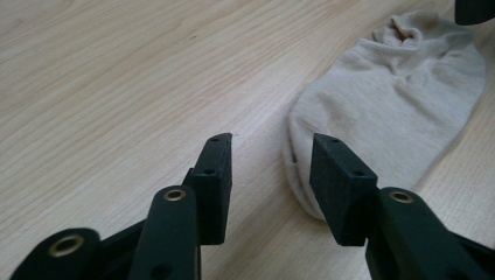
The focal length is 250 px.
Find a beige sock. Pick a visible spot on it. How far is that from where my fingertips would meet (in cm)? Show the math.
Where the fingertips would meet: at (269, 156), depth ≈ 11.4 cm
Beige sock: at (390, 100), depth ≈ 16.3 cm
Ahead = object depth − fingertip depth = 16.3 − 11.4 = 4.9 cm
Right of the fingertips ≈ 8.2 cm
Down from the fingertips ≈ -3.3 cm
Straight-line distance = √(ahead² + right² + down²) = √(4.9² + 8.2² + (-3.3)²) = 10.1 cm
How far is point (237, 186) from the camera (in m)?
0.141
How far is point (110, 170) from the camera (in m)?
0.145
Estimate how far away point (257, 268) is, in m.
0.120
